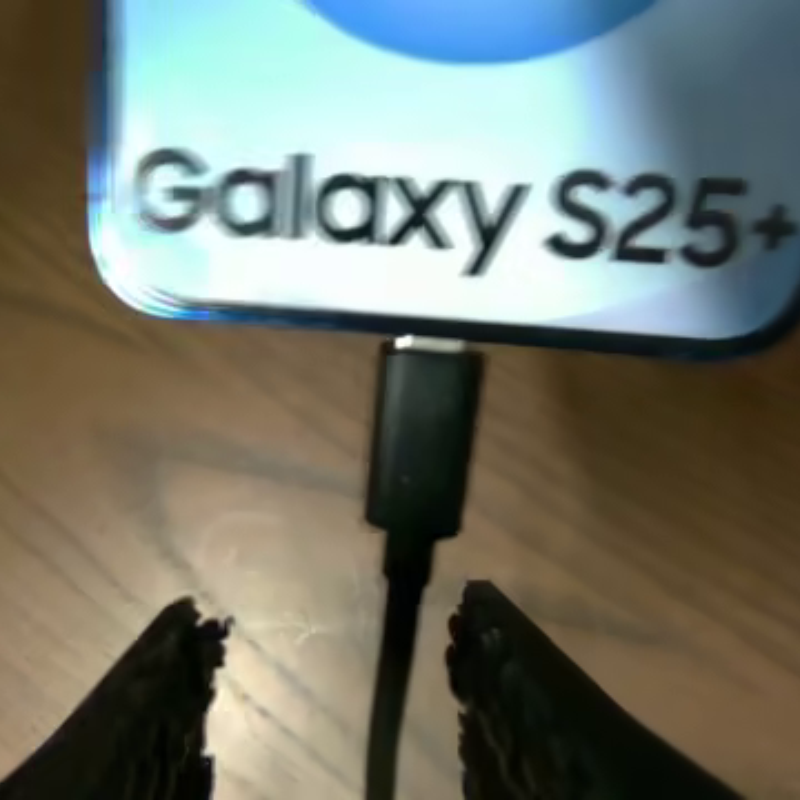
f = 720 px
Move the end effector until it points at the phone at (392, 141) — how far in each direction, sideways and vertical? 0.008 meters to the right and 0.065 meters up.
